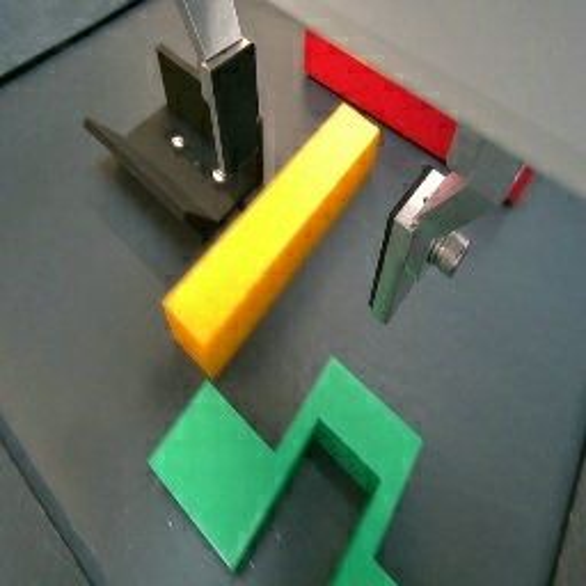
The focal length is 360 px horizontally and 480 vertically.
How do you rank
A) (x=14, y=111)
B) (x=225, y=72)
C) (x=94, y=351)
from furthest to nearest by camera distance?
(x=14, y=111) → (x=94, y=351) → (x=225, y=72)

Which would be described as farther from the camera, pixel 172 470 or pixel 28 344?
pixel 28 344

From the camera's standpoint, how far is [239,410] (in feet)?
0.756

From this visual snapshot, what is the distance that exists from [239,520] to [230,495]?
1.0cm

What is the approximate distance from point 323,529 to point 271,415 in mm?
59

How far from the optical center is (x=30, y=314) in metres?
0.254

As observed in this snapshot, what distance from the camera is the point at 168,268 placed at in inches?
10.79

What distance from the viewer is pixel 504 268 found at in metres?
0.284

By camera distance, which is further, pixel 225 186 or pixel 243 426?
pixel 225 186

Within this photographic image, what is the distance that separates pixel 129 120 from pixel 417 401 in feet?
1.049

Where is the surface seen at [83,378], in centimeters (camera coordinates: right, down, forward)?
(-13.5, 4.3, 23.6)

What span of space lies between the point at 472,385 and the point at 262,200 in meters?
0.175

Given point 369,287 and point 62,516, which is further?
point 369,287

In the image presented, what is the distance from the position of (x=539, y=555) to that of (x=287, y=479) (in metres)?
0.147

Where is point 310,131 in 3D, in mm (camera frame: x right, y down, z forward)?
(23, -117, 345)

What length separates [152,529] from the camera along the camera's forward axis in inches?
7.89

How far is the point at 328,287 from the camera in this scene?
0.271 metres

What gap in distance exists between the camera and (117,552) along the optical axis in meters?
0.195

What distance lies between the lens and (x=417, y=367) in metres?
0.246

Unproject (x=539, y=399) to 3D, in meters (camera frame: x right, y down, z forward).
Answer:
(0.171, 0.054, 0.239)

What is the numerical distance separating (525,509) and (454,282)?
0.123 m

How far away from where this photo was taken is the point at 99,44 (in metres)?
0.397

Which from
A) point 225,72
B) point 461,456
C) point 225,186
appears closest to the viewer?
point 225,72
